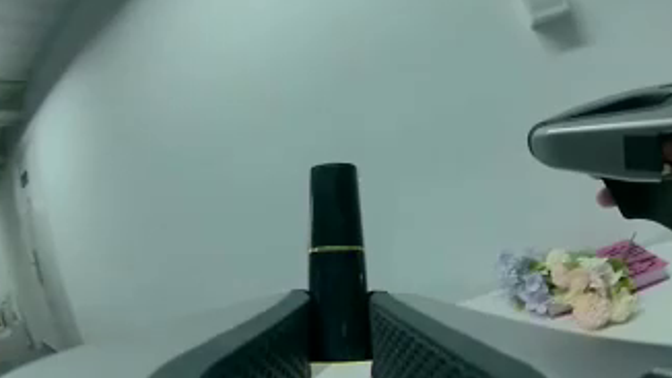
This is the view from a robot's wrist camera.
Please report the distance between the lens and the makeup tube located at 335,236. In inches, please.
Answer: 4.4
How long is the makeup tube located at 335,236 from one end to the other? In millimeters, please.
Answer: 72
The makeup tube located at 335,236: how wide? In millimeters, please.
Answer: 19
